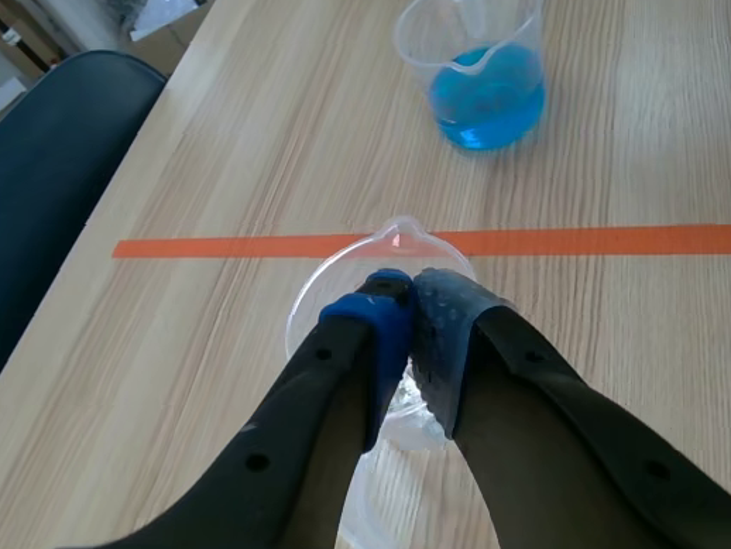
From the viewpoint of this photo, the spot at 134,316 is 44 cm away.
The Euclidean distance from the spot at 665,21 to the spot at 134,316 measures 45 cm.
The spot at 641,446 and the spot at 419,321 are 6 cm apart.
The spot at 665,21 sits 40 cm from the camera.
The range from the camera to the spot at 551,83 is 41 cm.
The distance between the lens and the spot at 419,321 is 12 cm.
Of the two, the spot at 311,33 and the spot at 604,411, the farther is the spot at 311,33.
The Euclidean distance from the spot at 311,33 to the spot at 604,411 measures 58 cm.
